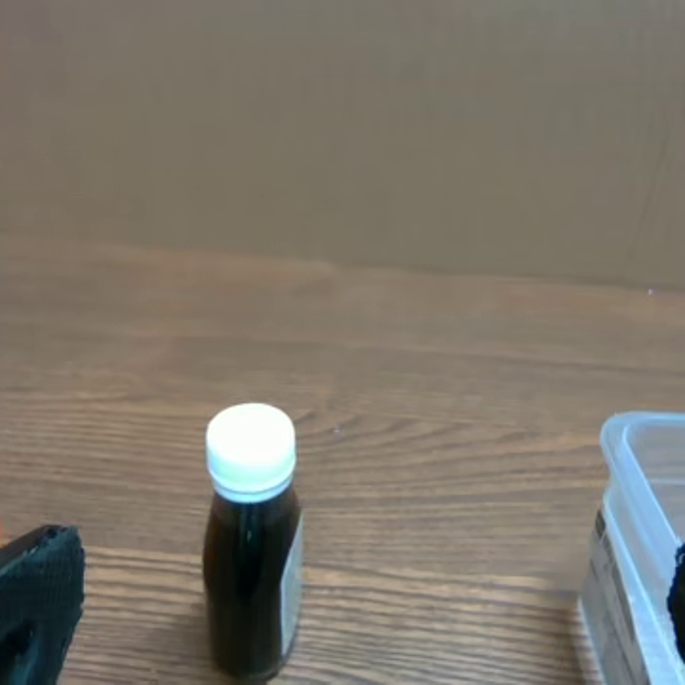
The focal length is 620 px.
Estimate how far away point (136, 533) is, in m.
0.30
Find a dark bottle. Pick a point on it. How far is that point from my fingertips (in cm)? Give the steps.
Where the fingertips would meet: pixel (369, 563), depth ≈ 9.5 cm
Dark bottle: pixel (252, 539), depth ≈ 20.5 cm
Forward = object depth - fingertip depth = 20.5 - 9.5 = 11.0 cm
Right of the fingertips ≈ -4.0 cm
Down from the fingertips ≈ 3.1 cm
Distance = √(forward² + right² + down²) = √(11.0² + (-4.0)² + 3.1²) = 12.1 cm
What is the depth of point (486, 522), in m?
0.33
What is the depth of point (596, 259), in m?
0.60
